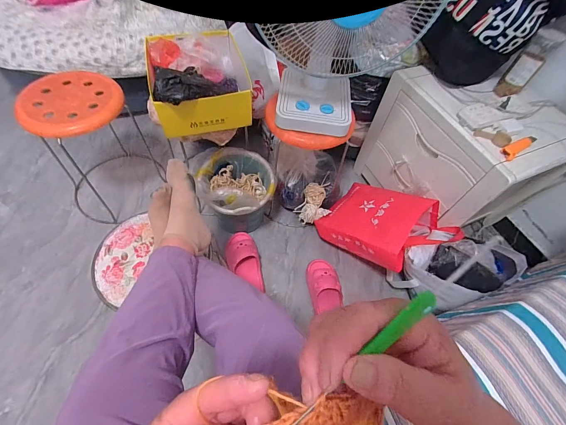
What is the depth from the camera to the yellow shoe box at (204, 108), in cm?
82.6
